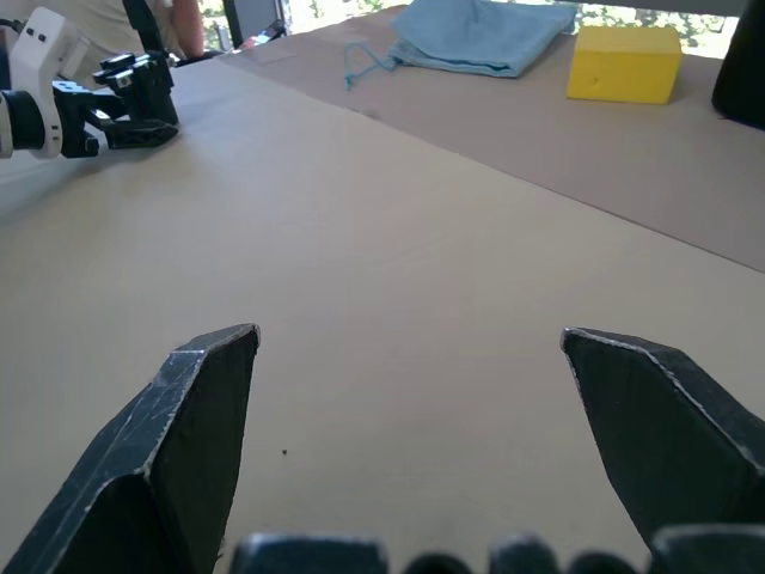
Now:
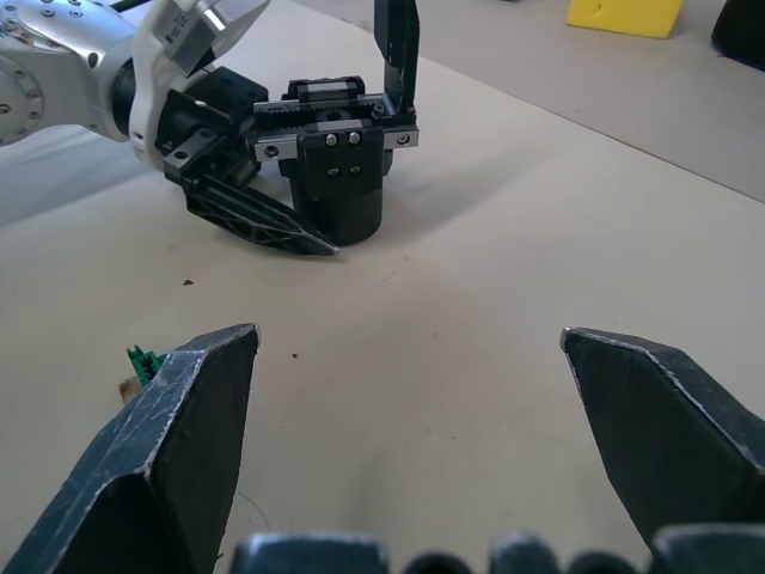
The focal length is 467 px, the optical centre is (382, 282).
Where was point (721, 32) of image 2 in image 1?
[720, 95]
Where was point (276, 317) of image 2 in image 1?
[275, 414]
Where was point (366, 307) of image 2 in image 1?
[359, 403]
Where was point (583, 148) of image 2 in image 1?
[579, 225]
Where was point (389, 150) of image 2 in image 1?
moved
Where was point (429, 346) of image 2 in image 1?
[417, 442]
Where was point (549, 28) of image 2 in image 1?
[549, 102]
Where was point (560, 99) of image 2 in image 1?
[557, 175]
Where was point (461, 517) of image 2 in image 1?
out of view
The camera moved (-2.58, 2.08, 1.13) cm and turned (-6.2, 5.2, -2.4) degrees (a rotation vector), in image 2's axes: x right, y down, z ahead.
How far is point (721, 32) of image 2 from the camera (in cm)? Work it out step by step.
In image 1: (720, 95)
Lens distortion: too large to triangulate
Depth by eye ≈ 38.6 cm
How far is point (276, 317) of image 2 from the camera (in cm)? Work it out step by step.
In image 1: (275, 414)
Lens distortion: small
With the camera's turn undone = (275, 414) rotated by (6.2, -5.2, 2.4) degrees = (228, 358)
Shift in x = 228 - 276 = -48 px
Pixels from centre = 228 - 382 = -154 px
Depth = (focal length * move right - pixels from centre * move ahead) / shift = (467 * (-2.58) - (-154) * 1.13) / (-48) = (-1204.86 - (-174.02)) / (-48) = -1030.84 / (-48) = 21.5 cm
